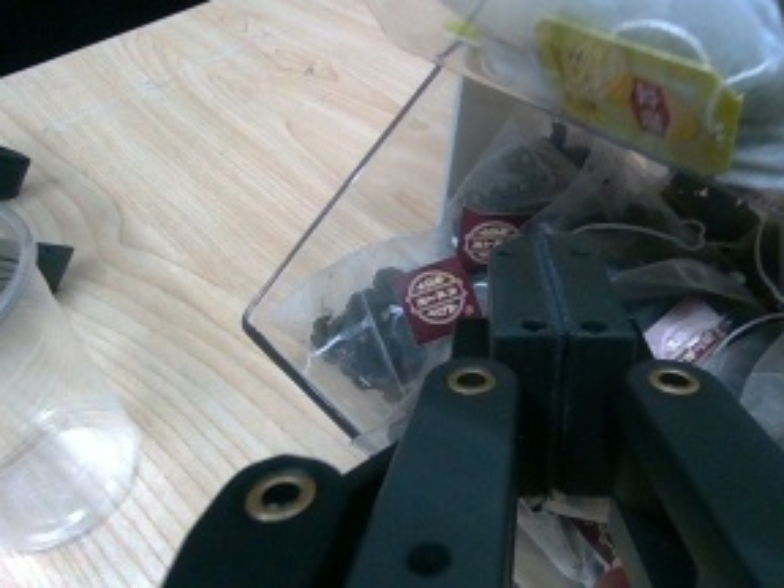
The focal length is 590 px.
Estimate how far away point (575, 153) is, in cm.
16.9
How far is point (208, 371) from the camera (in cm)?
22.5
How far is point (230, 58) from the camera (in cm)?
38.9
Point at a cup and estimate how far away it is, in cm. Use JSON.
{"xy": [20, 434], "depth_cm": 14.6}
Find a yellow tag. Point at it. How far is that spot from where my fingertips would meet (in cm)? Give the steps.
Where the fingertips would meet: pixel (525, 295), depth ≈ 11.2 cm
Yellow tag: pixel (649, 96), depth ≈ 8.7 cm
Ahead = object depth − fingertip depth = 8.7 − 11.2 = -2.5 cm
Right of the fingertips ≈ 1.6 cm
Down from the fingertips ≈ -3.1 cm
Straight-line distance = √(ahead² + right² + down²) = √((-2.5)² + 1.6² + (-3.1)²) = 4.3 cm
